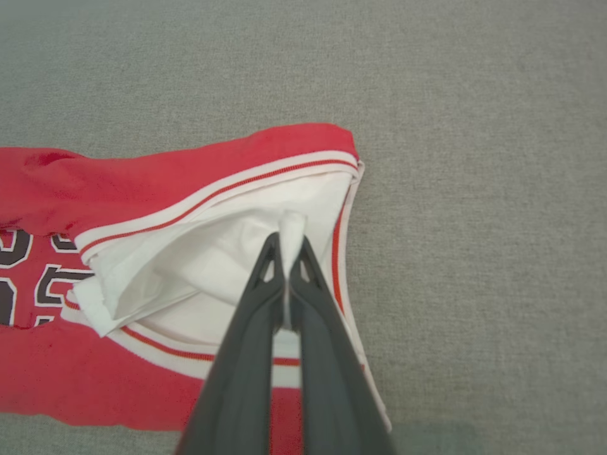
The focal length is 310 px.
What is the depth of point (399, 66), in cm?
21.5
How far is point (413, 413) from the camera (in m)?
0.14
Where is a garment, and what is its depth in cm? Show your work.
Location: (55, 327)
Opposite edges: (115, 159), (135, 428)
Apparent size = √((135 - 115)² + (428 - 159)²) = 270 px
Real size ≈ 14.6 cm
Depth = focal length · real size / apparent size = 310 · 14.6 / 270 = 16.8 cm
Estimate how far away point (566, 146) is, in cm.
18.0
